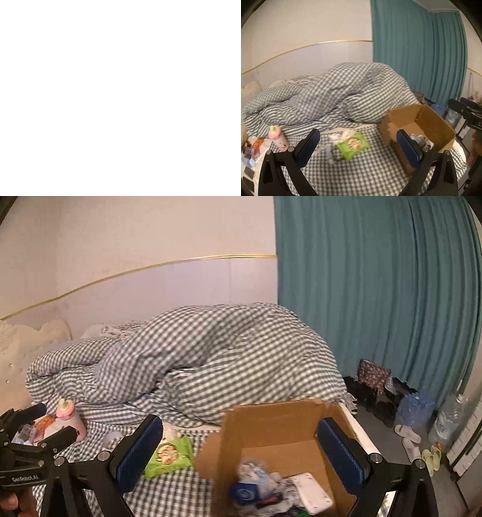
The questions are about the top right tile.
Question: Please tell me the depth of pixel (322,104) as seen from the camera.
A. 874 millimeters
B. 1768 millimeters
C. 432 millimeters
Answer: C

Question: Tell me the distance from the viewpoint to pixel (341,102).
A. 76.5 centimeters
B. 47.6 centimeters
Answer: B

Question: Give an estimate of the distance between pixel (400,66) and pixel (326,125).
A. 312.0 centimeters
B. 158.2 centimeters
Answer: B

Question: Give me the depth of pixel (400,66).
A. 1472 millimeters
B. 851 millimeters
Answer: A

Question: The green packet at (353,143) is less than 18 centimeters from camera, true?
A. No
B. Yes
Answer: A

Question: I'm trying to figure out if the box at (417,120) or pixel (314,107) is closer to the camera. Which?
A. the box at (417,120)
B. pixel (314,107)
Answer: B

